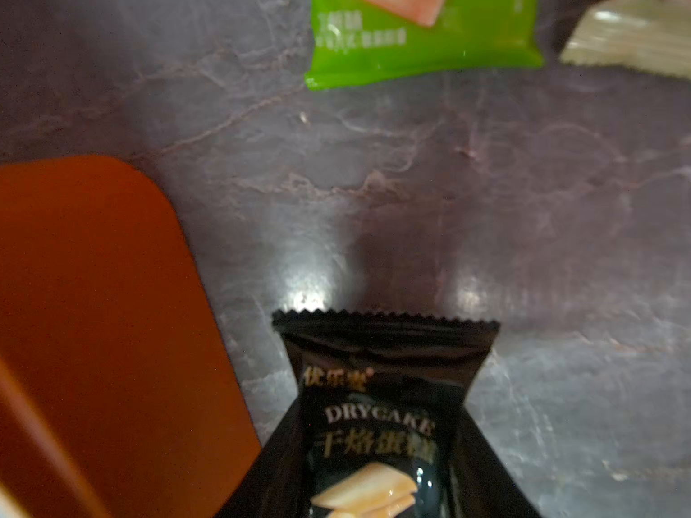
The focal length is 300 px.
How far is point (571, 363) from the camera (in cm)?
10.7
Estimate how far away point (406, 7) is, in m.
0.061
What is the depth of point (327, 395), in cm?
7.5
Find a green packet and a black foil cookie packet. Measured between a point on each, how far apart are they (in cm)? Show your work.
Green packet: at (445, 23), depth ~ 6.1 cm
Black foil cookie packet: at (376, 447), depth ~ 7.9 cm
Difference in the image plane ~ 9.2 cm
Depth difference = 7.9 - 6.1 = 1.8 cm
Straight-line distance = sqrt(difference in the image plane**2 + depth difference**2) = sqrt(9.2**2 + 1.8**2) = 9.4 cm
